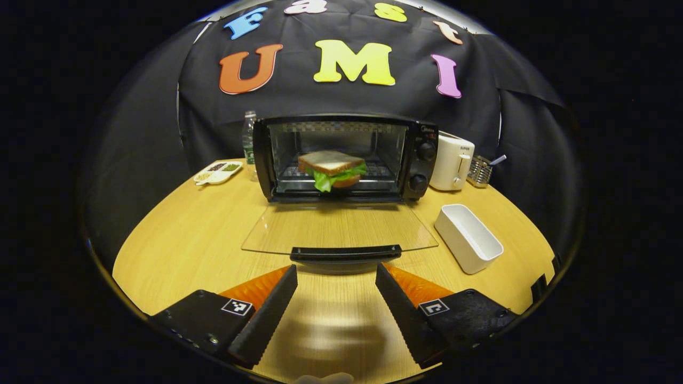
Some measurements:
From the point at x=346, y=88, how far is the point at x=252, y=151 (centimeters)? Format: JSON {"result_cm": 44.7}
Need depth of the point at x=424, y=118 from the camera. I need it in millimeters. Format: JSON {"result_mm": 602}
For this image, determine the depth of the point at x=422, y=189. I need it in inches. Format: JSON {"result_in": 11.8}
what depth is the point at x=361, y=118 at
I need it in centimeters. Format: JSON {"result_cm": 24.2}
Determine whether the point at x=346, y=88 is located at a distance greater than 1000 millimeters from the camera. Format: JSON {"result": false}
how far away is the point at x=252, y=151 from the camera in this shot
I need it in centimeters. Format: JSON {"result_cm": 38.4}
